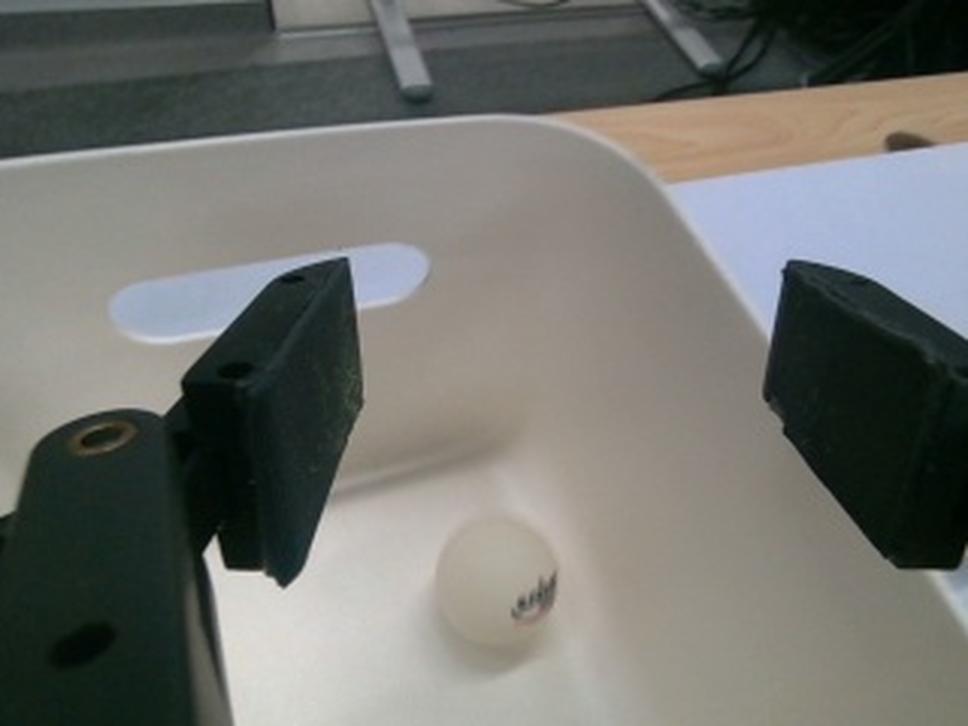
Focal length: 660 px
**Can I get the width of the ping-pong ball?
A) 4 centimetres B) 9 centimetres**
A) 4 centimetres

